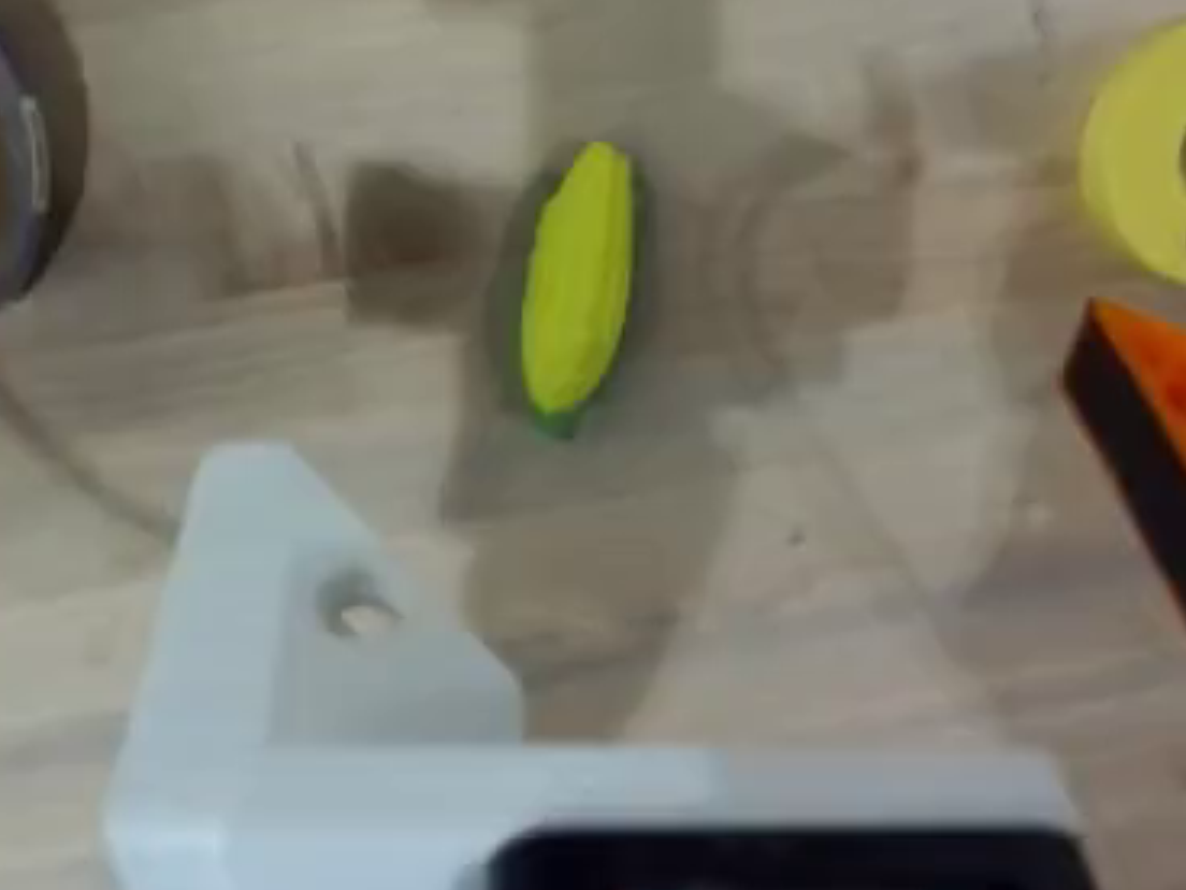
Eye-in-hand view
Not the length, the width: how wide is the vegetable near (575,282)? About 3.5 centimeters, judging by the image.
Need to know how long the vegetable near (575,282) is before moving on. It's 10.0 centimeters long.
Give an estimate of the distance between the vegetable near (575,282) and the bucket near (8,111). 17.2 centimeters
How far off is the bucket near (8,111) from whoever took this picture? It's 32.0 centimeters away.
